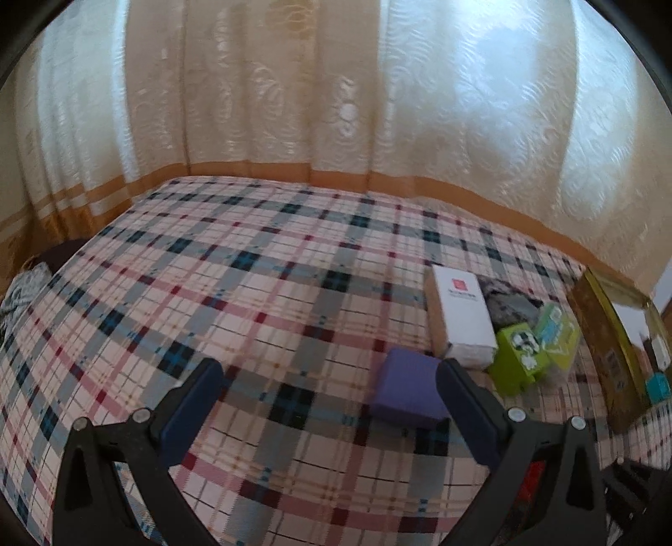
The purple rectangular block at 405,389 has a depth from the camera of 123 mm.
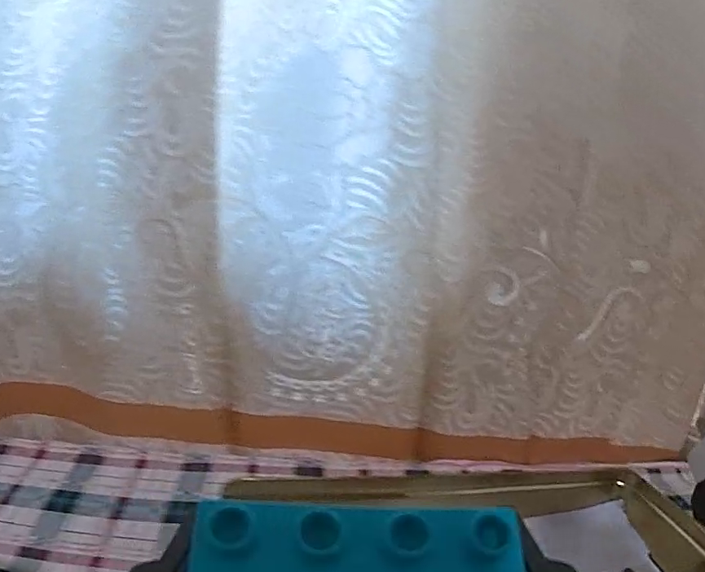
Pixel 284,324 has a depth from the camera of 348 mm.
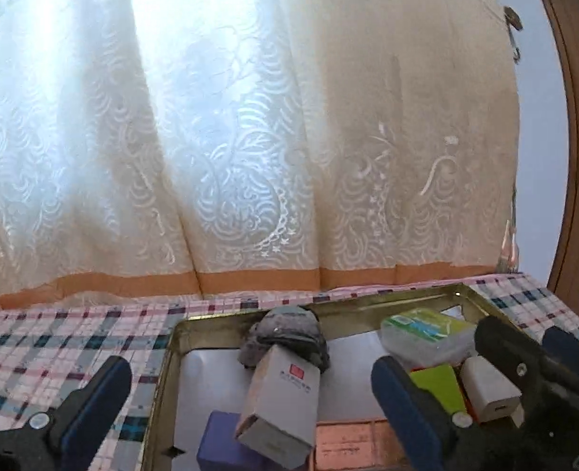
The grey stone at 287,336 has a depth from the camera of 193 mm.
